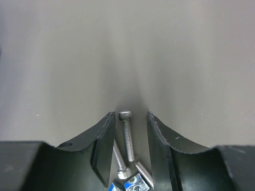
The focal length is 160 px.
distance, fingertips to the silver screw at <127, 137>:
2.1 cm
